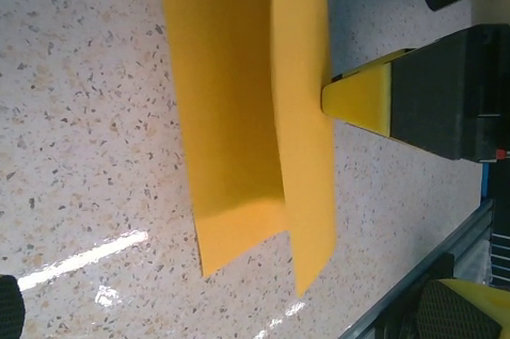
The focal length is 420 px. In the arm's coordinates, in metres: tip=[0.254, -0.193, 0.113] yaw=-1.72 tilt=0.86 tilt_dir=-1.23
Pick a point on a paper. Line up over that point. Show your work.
Paper: at (246, 17)
Spot straight below the gripper: (37, 209)
Offset right in the image ≈ 0.122 m
Offset up in the image ≈ 0.090 m
Image right, in the arm's axes = (cos(yaw), sin(yaw)) = (cos(-1.72), sin(-1.72)) = (-0.149, -0.989)
Image up, in the arm's axes = (-sin(yaw), cos(yaw)) = (0.989, -0.149)
Move = offset right · image right + offset up · image up = 0.122 · (-0.149, -0.989) + 0.090 · (0.989, -0.149) = (0.071, -0.134) m
Target = tip + move = (0.254, -0.193) + (0.071, -0.134) = (0.325, -0.327) m
Length of the move = √(0.071² + (-0.134)²) = 0.152 m
Lined up before the move (within 0.02 m)? 0.152 ≥ 0.02, so no
